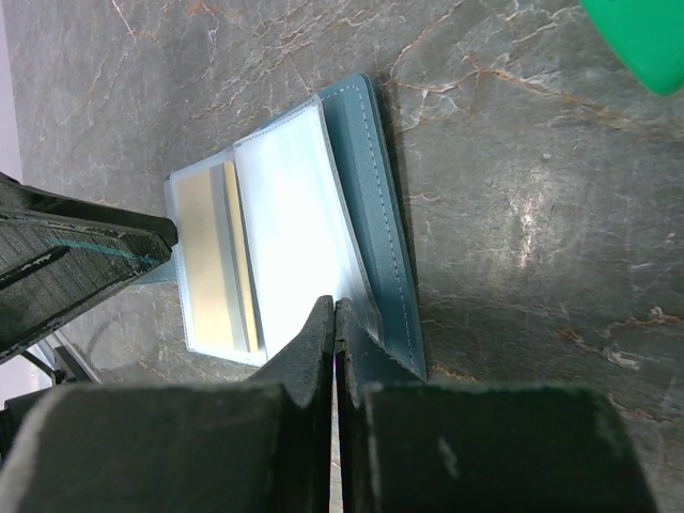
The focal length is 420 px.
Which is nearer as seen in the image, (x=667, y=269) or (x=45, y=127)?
(x=667, y=269)

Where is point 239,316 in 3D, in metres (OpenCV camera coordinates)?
(-0.046, 0.027, 0.191)

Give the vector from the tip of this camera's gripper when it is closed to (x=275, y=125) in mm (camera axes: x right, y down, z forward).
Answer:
(-22, -68, 8)

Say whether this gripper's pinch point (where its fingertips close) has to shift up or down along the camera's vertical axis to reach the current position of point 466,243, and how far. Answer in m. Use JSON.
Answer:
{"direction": "up", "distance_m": 0.022}

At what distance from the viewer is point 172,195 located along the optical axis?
8.49 inches

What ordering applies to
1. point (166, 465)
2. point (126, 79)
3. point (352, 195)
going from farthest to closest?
point (126, 79) → point (352, 195) → point (166, 465)

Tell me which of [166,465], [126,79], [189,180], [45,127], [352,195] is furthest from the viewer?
[45,127]

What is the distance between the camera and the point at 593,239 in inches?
3.88

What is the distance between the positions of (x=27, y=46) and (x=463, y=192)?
1.743 ft

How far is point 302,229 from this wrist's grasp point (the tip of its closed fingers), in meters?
0.031

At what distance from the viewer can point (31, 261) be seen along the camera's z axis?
0.154 meters

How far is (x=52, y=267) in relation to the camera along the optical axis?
0.515 feet

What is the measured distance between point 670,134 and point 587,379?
0.194 feet

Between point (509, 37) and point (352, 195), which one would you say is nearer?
point (509, 37)

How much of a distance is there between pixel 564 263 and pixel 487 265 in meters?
0.020

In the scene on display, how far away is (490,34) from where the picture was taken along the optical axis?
4.29 inches

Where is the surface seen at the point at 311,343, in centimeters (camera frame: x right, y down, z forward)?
(-0.7, 2.1, 10.1)

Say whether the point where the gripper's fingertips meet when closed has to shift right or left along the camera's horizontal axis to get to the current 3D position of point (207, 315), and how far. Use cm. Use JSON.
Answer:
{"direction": "left", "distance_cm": 6.4}

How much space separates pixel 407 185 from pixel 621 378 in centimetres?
7.7

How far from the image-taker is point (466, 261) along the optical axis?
122mm

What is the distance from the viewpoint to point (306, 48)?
15.6cm

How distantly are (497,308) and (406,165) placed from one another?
5.1 centimetres

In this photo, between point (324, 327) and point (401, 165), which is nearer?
point (324, 327)

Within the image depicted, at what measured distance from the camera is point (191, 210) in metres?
0.207

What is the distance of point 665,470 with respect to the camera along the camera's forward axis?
0.094 m

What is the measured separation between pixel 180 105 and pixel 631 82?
0.210 m

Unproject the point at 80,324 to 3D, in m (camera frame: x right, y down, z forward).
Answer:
(-0.271, 0.069, 0.434)
